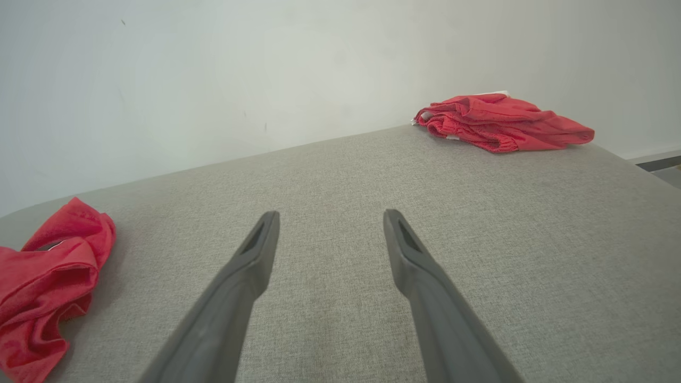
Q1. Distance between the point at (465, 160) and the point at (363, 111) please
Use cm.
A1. About 32.7 centimeters

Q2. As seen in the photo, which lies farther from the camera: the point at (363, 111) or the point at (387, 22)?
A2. The point at (363, 111)

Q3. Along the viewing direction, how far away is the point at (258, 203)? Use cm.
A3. About 29.6 centimeters

